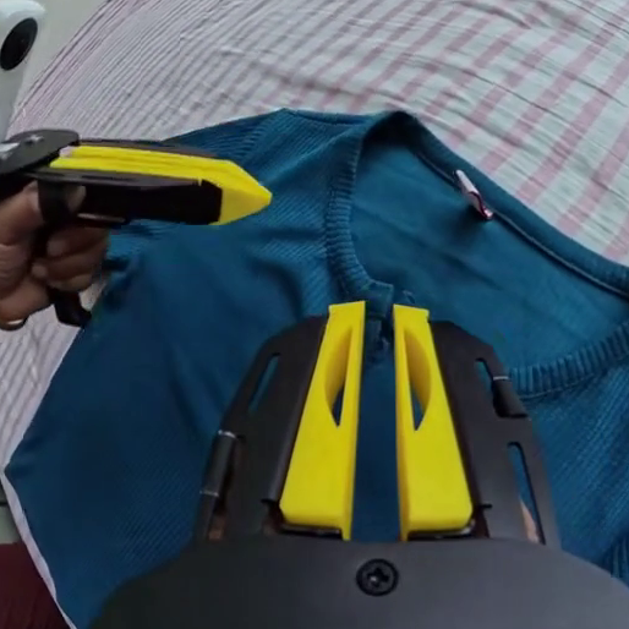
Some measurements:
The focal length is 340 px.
Operator: which one is more distant the spot at (99, 447) or the spot at (307, 258)
Robot: the spot at (99, 447)
Operator: 9.6 cm — is the spot at (496, 29) closer than that to the camera?
Robot: no
Operator: Between the spot at (540, 326) and the spot at (488, 179), how much farther out is the latter?
Robot: 2.7 cm
Operator: Where along the depth axis is the spot at (148, 260), counting from the camera?
Robot: 32.5 cm
Operator: please estimate depth for the spot at (561, 28)
Robot: 20.5 cm
Operator: I need the actual distance from the spot at (99, 447) to the spot at (307, 258), not the on-screen one.
Robot: 28.9 cm
